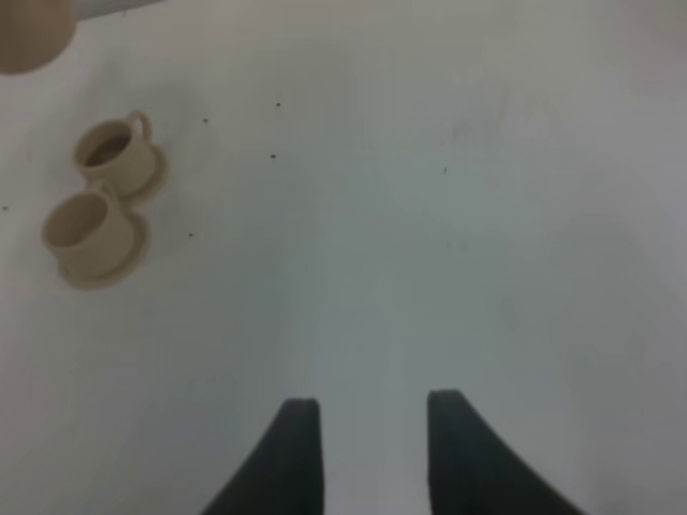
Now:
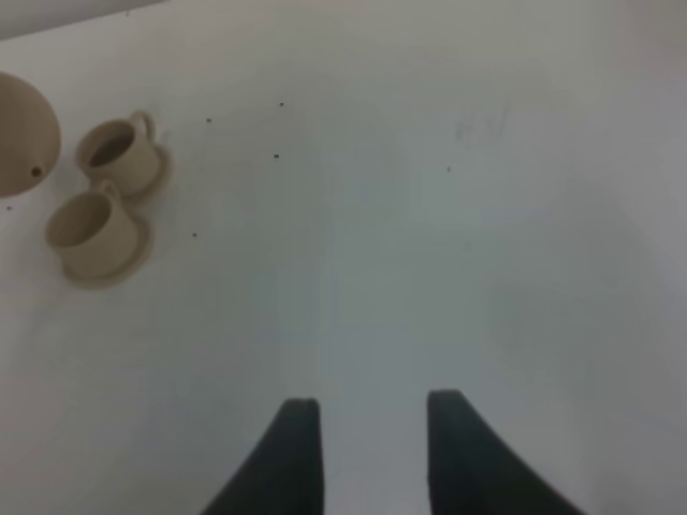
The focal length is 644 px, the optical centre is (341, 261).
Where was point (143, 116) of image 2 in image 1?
[140, 116]
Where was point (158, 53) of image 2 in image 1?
[155, 53]
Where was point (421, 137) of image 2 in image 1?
[417, 138]
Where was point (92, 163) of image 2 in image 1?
[89, 163]
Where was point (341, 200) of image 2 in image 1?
[338, 200]
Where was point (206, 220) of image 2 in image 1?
[203, 220]
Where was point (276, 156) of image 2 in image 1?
[273, 156]
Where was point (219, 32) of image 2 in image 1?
[216, 33]
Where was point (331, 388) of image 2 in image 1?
[327, 388]
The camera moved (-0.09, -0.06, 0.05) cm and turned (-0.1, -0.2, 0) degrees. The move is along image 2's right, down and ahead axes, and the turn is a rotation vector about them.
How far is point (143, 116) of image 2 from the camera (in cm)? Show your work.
Match in image 1: (140, 116)
Lens distortion: small
Without the rotation = (140, 116) rotated by (0.1, 0.2, 0) degrees = (142, 115)
Parallax in x = 142 - 143 = -1 px, too small to triangulate
Depth by eye ≈ 59.9 cm
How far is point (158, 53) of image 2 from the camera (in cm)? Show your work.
Match in image 1: (155, 53)
Lens distortion: small
Without the rotation = (155, 53) rotated by (0.1, 0.2, 0) degrees = (157, 52)
Parallax in x = 157 - 158 = -1 px, too small to triangulate
Depth by eye ≈ 67.7 cm
